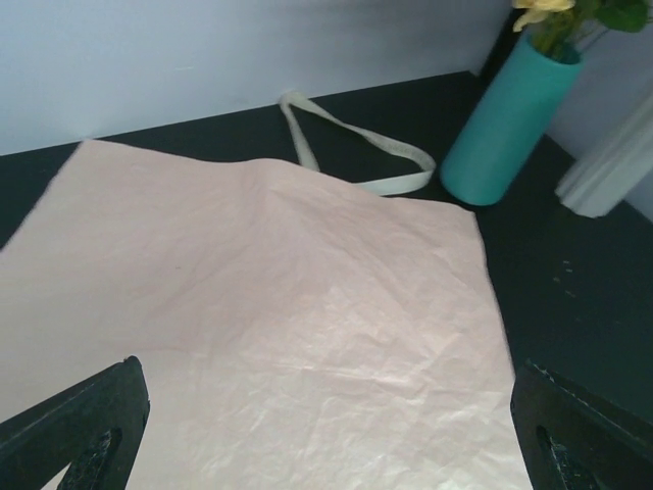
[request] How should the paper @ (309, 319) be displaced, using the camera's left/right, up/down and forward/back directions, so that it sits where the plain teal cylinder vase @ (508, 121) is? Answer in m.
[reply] Right: 0.235 m, then up: 0.224 m, then forward: 0.057 m
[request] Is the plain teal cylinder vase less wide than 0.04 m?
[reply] No
